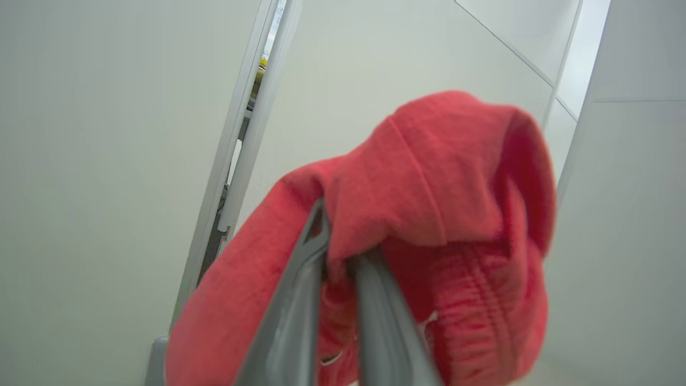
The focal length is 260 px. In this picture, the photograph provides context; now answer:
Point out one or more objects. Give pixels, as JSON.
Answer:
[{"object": "plain red garment", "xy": [428, 177]}]

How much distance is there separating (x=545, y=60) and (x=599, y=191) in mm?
469

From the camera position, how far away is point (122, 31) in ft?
1.345

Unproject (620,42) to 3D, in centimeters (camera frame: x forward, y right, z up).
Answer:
(70.6, 81.7, 44.0)

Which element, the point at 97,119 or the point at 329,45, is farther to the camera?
the point at 329,45

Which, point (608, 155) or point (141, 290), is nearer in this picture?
point (141, 290)

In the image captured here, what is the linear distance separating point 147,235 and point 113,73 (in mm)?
289

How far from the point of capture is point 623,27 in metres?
0.703

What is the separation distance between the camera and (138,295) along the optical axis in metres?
0.504

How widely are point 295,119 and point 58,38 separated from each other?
15.70 inches

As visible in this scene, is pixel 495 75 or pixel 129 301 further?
pixel 495 75

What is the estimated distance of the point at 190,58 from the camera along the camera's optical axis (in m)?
0.465

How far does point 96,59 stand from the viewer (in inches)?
15.85

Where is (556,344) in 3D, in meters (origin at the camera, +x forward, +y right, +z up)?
(0.740, 0.636, -0.448)

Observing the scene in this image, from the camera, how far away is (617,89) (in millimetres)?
707

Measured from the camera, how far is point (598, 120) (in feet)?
2.421

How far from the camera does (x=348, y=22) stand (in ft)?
1.888

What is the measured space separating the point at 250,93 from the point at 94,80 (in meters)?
0.249
